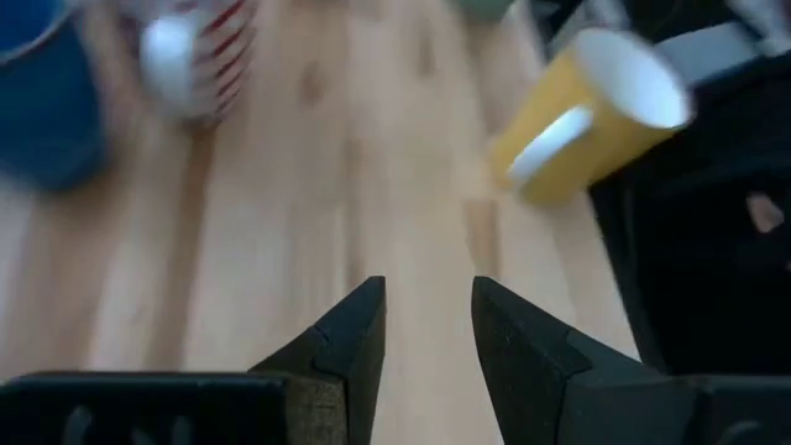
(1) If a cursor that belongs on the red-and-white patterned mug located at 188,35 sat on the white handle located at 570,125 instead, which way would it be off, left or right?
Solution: right
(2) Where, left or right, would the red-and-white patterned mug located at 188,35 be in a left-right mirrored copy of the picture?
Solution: right
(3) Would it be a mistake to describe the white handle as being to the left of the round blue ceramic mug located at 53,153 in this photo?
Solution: yes
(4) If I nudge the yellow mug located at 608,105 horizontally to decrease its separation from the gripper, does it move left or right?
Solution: left
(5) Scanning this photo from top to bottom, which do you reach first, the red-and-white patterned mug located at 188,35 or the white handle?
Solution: the red-and-white patterned mug
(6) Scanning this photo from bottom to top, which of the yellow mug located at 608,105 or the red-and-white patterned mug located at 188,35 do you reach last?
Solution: the red-and-white patterned mug
